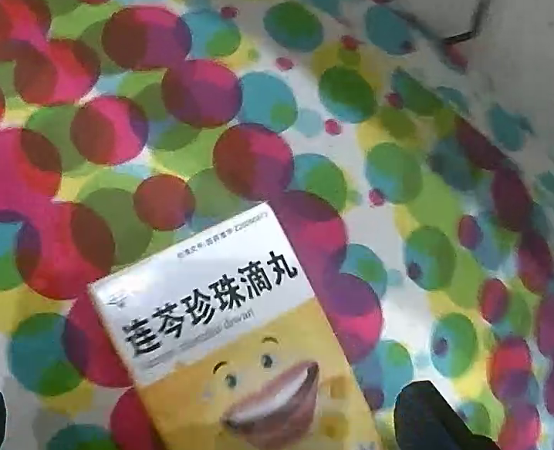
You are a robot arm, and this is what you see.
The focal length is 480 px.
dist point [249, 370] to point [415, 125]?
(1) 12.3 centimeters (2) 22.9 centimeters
1
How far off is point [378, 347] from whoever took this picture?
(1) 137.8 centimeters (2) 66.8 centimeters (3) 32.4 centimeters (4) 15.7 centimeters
4
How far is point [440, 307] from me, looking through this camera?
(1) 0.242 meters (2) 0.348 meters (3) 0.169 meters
3
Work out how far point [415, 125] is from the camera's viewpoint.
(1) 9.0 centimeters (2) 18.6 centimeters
2
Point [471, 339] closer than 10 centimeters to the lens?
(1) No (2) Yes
1
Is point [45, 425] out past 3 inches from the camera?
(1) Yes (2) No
1
